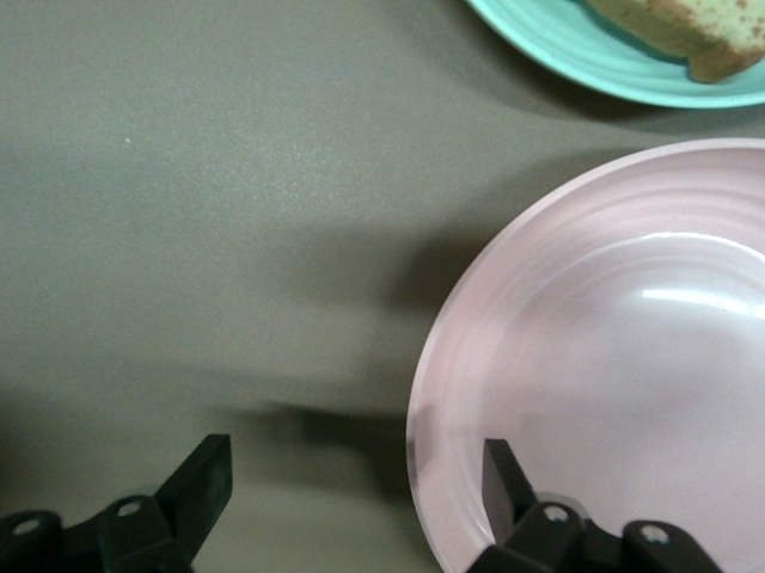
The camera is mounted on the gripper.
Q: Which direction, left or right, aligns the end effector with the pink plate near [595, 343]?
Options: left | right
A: right
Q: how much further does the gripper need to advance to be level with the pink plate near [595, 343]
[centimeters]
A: 1.7 cm
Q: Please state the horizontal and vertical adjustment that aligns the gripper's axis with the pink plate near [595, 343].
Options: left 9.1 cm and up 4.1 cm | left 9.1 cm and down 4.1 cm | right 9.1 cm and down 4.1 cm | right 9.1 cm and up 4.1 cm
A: right 9.1 cm and up 4.1 cm
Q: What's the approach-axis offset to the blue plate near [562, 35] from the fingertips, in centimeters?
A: 0.5 cm
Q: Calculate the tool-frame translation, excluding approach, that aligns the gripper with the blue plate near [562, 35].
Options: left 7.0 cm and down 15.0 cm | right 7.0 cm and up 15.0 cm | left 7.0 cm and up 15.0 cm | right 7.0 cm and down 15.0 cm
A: right 7.0 cm and up 15.0 cm
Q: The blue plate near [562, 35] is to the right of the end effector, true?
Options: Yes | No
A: Yes
